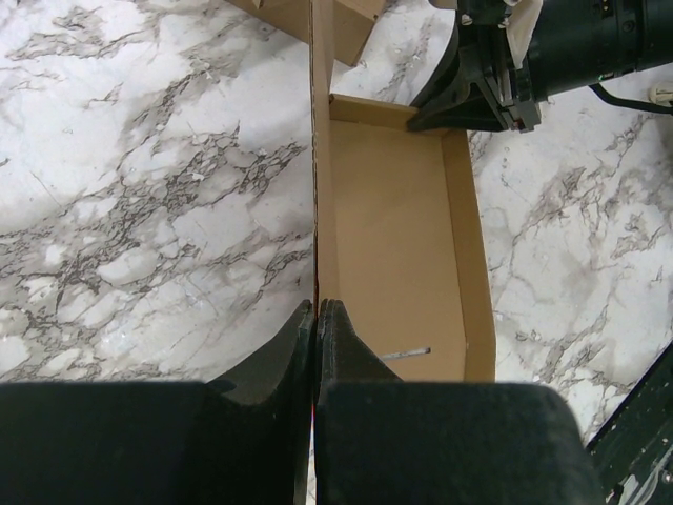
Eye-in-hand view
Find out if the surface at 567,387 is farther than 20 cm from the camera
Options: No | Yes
Yes
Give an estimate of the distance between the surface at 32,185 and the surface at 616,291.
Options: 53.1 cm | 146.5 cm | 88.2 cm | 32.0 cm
53.1 cm
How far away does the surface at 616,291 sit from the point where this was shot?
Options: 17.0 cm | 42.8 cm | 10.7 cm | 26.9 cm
42.8 cm
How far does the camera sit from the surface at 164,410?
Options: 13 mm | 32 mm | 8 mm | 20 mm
32 mm
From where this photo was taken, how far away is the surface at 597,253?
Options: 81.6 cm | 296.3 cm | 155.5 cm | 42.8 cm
42.8 cm
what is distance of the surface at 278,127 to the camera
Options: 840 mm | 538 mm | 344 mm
344 mm
